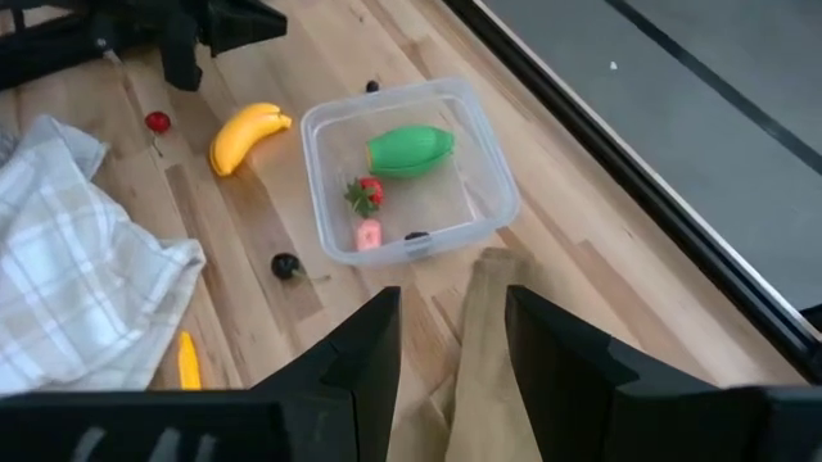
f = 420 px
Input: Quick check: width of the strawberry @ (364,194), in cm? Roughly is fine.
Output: 4 cm
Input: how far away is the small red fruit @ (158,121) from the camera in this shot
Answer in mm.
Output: 457 mm
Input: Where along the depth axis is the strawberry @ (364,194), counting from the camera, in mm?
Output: 395 mm
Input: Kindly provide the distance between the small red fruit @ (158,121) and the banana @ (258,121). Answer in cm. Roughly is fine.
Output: 12 cm
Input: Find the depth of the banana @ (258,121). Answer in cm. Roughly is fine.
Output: 44 cm
